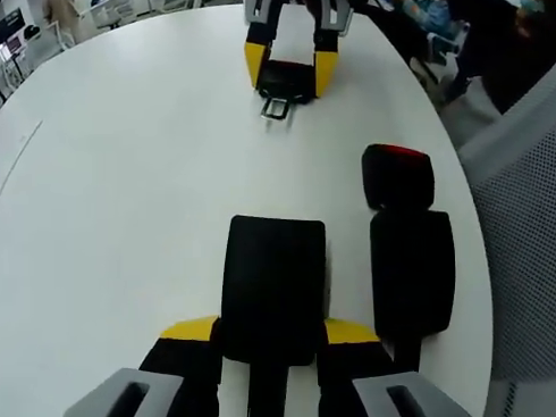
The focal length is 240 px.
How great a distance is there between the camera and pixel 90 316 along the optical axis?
12.0 centimetres

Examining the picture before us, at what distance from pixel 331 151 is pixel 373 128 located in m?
0.058

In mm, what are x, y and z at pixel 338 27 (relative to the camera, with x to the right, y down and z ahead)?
(59, -167, 172)

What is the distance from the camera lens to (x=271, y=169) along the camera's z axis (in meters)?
0.180

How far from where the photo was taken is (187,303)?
133 millimetres

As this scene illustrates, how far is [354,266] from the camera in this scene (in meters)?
0.148

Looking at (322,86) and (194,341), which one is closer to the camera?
(194,341)

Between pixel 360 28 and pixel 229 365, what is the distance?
1.733 feet

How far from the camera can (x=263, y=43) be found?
194 mm

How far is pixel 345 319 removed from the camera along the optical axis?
133 millimetres

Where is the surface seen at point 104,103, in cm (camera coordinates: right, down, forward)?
(-21.7, -13.2, 22.4)

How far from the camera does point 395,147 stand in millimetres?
157

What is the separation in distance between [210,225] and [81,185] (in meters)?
0.141

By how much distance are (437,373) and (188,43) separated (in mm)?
486

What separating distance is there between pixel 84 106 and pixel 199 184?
242 millimetres

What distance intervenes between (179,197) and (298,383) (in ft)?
0.491

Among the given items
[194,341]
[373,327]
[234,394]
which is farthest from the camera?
[373,327]

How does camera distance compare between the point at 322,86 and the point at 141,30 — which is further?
the point at 141,30

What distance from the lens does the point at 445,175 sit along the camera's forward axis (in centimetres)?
18.8

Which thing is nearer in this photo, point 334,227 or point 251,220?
point 251,220

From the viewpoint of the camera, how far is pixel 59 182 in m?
0.169

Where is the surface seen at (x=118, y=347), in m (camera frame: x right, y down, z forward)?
(-0.104, 0.093, 0.113)

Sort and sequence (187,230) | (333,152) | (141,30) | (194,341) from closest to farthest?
1. (194,341)
2. (187,230)
3. (333,152)
4. (141,30)
